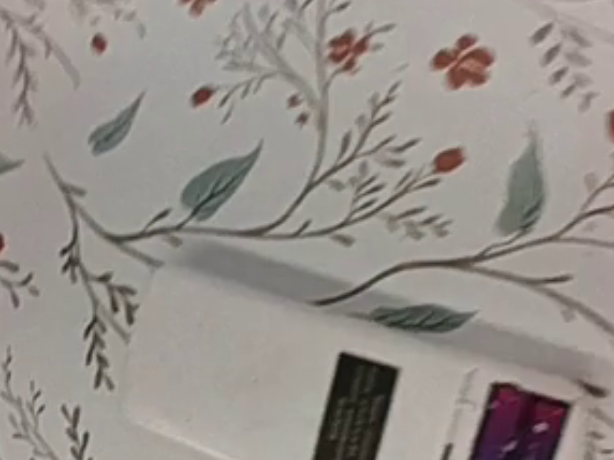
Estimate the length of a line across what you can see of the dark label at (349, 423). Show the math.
True size ≈ 1.6 cm
Opposite edges: (325, 417), (383, 432)
Size in pixels = √((383 − 325)² + (432 − 417)²) = 60 px
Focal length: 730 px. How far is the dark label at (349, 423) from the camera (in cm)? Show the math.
Depth = focal length × true size / size in pixels = 730 × 1.6 / 60 = 19.5 cm
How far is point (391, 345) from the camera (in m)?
0.190
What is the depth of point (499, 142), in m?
0.204
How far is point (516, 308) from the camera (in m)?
0.198
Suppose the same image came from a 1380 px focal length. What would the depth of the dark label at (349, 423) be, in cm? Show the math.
Depth = focal length × true size / size in pixels = 1380 × 1.6 / 60 = 36.8 cm
